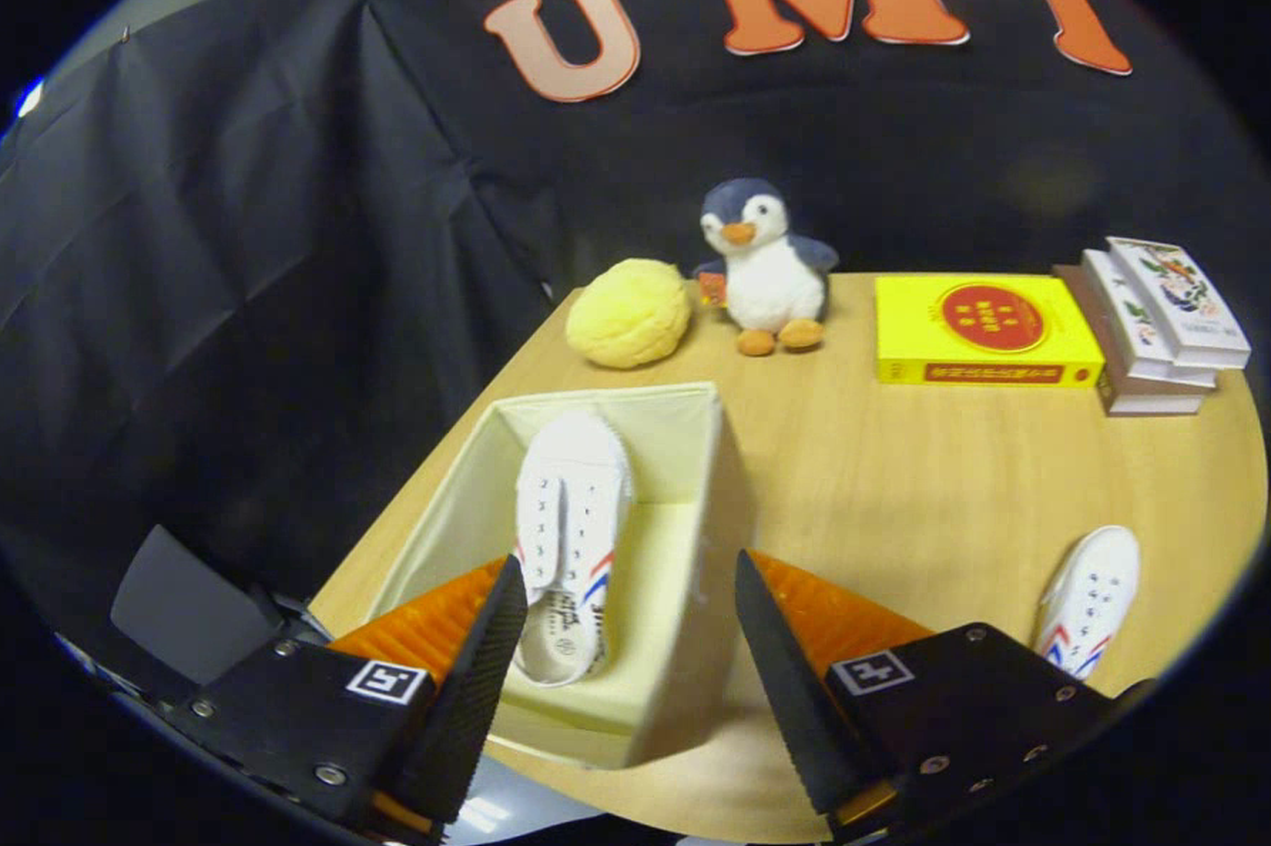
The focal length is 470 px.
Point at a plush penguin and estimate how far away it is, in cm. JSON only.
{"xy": [765, 265], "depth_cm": 51.3}
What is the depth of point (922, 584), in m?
0.27
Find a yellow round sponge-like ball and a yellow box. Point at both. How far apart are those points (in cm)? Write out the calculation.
Yellow round sponge-like ball: pixel (629, 314), depth ~ 56.6 cm
Yellow box: pixel (988, 332), depth ~ 39.2 cm
Difference across the image ~ 38.8 cm
Depth difference = 56.6 - 39.2 = 17.4 cm
Total distance = sqrt(difference across the image**2 + depth difference**2) = sqrt(38.8**2 + 17.4**2) = 42.5 cm
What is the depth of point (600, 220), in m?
0.95
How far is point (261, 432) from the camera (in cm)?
79.5
